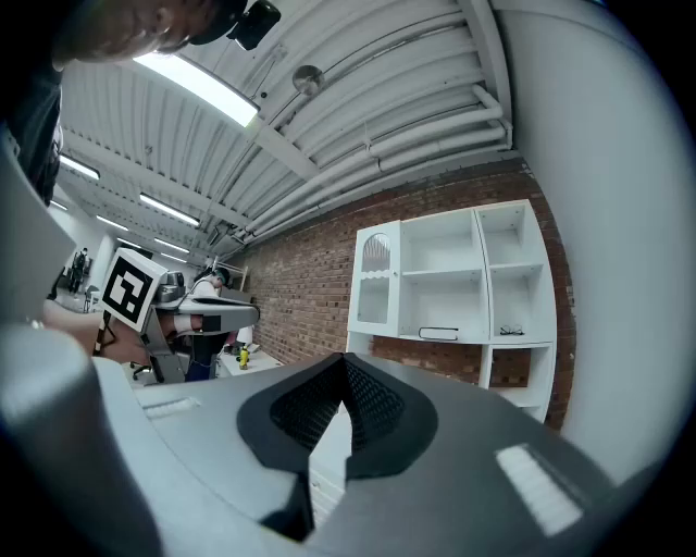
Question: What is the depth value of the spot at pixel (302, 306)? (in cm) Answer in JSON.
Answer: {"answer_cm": 165.3}

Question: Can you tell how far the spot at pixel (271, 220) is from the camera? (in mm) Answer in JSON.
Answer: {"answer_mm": 2227}

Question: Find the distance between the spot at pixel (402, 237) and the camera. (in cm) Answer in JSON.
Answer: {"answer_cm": 91.7}

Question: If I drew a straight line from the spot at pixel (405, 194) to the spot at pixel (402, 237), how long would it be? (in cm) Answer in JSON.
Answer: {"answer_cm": 64.1}

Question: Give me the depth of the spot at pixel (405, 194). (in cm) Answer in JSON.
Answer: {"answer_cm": 129.9}

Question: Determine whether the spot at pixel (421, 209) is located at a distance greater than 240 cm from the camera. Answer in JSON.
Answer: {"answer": false}

